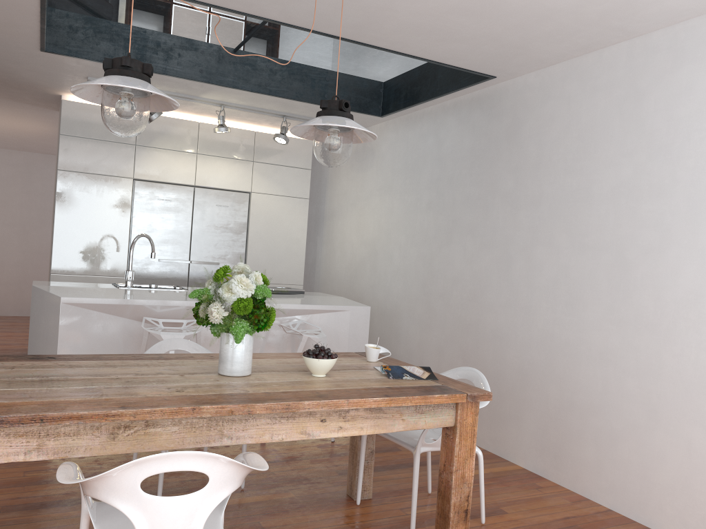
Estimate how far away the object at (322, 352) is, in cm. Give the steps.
Edge pixels: (302, 354), (337, 354)
Physical span ~ 14.3 cm
Apparent span = 337 - 302 = 35 px
Focal length ~ 610 px
Distance from the camera = focal length * physical span / apparent span = 610 * 14.3 / 35 = 249.2 cm
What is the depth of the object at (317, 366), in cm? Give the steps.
Edge pixels: (303, 358), (336, 360)
Physical span ~ 13.9 cm
Apparent span = sqrt((336 - 303)**2 + (360 - 358)**2) = 33 px
Distance from the camera = focal length * physical span / apparent span = 610 * 13.9 / 33 = 256.9 cm
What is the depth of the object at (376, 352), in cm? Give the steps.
Edge pixels: (365, 352), (390, 352)
Physical span ~ 12.3 cm
Apparent span = 390 - 365 = 25 px
Distance from the camera = focal length * physical span / apparent span = 610 * 12.3 / 25 = 300.1 cm
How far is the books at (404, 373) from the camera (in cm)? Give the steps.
Edge pixels: (380, 371), (433, 373)
Physical span ~ 23.2 cm
Apparent span = sqrt((433 - 380)**2 + (373 - 371)**2) = 53 px
Distance from the camera = focal length * physical span / apparent span = 610 * 23.2 / 53 = 267.0 cm
